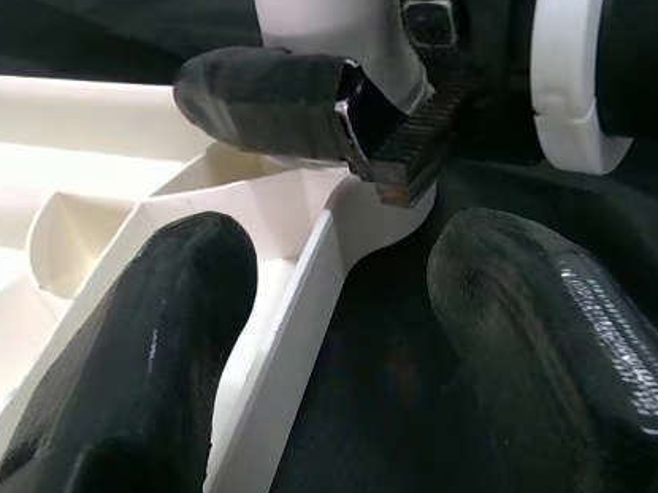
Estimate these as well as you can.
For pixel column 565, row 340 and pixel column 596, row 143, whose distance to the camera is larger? Pixel column 596, row 143 is the farther one.
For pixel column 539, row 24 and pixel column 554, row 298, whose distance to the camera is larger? Pixel column 539, row 24 is the farther one.
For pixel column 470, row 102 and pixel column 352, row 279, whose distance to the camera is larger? Pixel column 352, row 279 is the farther one.
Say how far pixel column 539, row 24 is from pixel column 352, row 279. About 7.9 centimetres, straight-line.
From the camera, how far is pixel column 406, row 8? About 12.2 centimetres.
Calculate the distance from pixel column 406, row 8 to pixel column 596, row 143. Looks like 4.3 centimetres.
